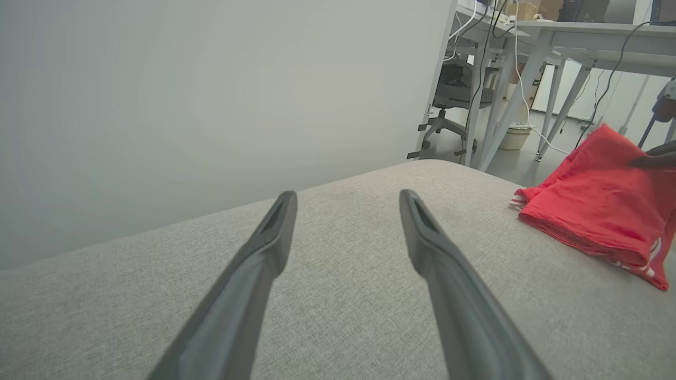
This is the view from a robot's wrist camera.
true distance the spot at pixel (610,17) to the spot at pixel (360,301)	1153 millimetres
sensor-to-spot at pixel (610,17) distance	736 millimetres
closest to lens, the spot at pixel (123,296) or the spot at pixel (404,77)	the spot at pixel (123,296)
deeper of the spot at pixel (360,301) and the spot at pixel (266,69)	the spot at pixel (266,69)
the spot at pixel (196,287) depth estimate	199 millimetres
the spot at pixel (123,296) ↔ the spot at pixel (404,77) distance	661 millimetres
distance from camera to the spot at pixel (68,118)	296 millimetres
